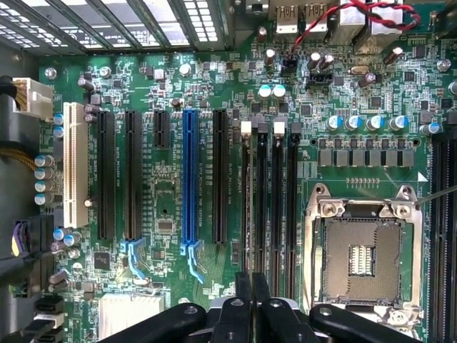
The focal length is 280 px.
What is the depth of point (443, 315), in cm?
18.4
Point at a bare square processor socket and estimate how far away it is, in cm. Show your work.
Pixel: (364, 261)
Edge pixels: (303, 253), (420, 254)
Apparent size = √((420 − 303)² + (254 − 253)²) = 117 px
Real size ≈ 7.7 cm
Distance from the camera = focal length × real size ÷ apparent size = 280 × 7.7 ÷ 117 = 18.4 cm
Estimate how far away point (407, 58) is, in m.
0.184
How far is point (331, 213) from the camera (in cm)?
18.5
